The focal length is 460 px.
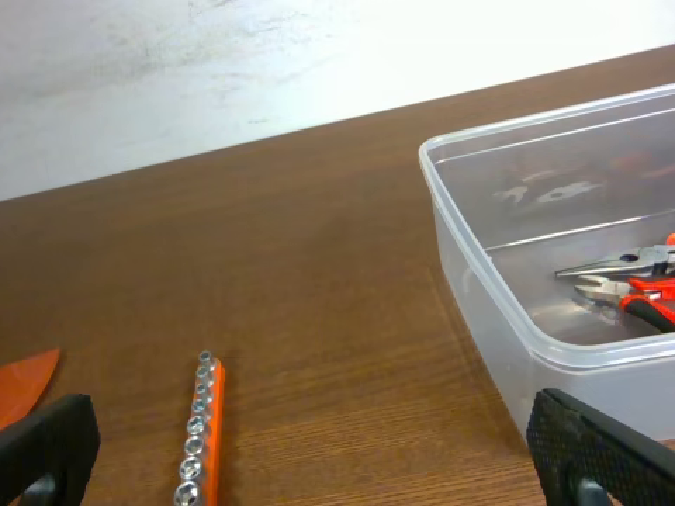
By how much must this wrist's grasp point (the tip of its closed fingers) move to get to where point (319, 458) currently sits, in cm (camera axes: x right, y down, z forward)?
(-0.4, 8.0, 15.5)

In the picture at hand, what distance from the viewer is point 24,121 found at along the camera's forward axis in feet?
1.803

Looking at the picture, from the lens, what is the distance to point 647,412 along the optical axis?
0.660ft

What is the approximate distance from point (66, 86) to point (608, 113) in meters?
0.565

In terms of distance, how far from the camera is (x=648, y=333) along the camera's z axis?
0.907 feet

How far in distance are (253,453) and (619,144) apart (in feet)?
1.010

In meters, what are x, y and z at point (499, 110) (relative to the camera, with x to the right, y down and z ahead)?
(0.189, -0.166, 0.540)

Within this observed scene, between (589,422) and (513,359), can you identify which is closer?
(589,422)

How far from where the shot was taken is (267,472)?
24.9cm

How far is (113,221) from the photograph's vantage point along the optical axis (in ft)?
1.645

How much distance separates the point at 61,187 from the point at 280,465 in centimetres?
53.5

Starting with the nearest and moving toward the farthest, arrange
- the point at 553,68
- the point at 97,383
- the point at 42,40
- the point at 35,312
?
the point at 97,383, the point at 35,312, the point at 42,40, the point at 553,68

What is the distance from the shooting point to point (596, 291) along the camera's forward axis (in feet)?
0.986

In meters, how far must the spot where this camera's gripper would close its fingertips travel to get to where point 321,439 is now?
0.179

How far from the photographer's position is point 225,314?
35.3 centimetres

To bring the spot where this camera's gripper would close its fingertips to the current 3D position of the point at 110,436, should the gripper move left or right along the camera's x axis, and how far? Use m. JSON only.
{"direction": "left", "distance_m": 0.140}

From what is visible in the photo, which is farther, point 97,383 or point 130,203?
point 130,203

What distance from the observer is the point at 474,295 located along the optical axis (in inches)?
9.62

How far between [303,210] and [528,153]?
0.215 m

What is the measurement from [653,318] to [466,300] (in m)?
0.109

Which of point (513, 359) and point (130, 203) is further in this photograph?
point (130, 203)

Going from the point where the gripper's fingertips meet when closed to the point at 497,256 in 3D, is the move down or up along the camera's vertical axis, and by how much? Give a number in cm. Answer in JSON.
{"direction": "up", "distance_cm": 3.1}

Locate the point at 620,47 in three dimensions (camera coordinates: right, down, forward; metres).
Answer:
(0.360, -0.263, 0.594)

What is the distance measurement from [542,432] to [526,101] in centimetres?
53.4

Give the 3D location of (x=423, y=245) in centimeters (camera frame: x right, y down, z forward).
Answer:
(7.0, -0.6, 37.6)

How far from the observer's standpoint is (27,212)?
1.832 feet

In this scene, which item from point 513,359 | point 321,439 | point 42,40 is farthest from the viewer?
point 42,40
